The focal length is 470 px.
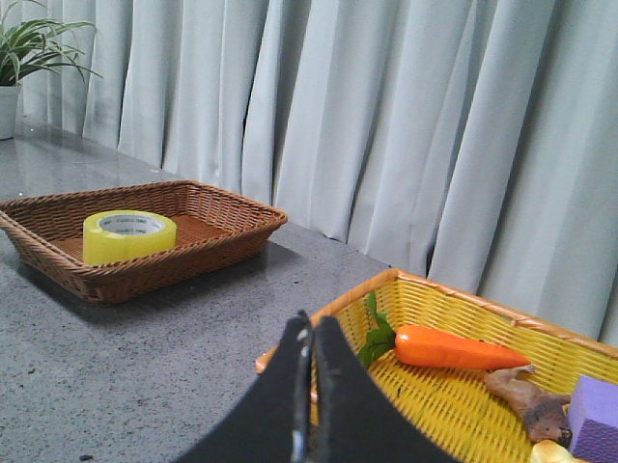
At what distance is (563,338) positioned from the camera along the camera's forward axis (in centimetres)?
48.9

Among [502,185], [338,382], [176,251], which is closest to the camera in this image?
[338,382]

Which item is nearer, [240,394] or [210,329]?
[240,394]

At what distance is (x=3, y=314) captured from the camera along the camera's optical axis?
48.6 cm

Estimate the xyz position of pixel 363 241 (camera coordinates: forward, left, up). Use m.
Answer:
(0.823, -0.089, -0.035)

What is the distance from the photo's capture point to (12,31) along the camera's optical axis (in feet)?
3.52

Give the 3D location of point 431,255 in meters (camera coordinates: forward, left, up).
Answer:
(0.740, -0.185, -0.053)

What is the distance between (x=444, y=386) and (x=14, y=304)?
0.46 metres

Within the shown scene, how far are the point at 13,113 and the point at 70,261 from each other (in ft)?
2.90

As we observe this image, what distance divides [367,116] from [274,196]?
0.26m

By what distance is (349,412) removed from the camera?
73 millimetres

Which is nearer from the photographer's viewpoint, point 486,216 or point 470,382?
point 470,382

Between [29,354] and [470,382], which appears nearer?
[29,354]

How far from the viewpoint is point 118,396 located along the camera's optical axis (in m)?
0.40

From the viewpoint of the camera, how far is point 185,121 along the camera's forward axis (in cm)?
104.8

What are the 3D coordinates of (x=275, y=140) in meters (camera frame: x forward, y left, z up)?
(0.902, 0.071, 0.155)

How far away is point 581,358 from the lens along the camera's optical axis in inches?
18.78

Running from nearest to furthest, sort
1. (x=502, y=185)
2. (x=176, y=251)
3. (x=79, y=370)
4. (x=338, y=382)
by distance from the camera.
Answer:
(x=338, y=382) < (x=79, y=370) < (x=176, y=251) < (x=502, y=185)

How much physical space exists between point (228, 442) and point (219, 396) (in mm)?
384

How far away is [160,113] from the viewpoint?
1115 millimetres

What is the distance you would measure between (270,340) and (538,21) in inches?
20.32

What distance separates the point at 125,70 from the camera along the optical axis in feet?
3.83

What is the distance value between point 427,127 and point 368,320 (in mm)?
318
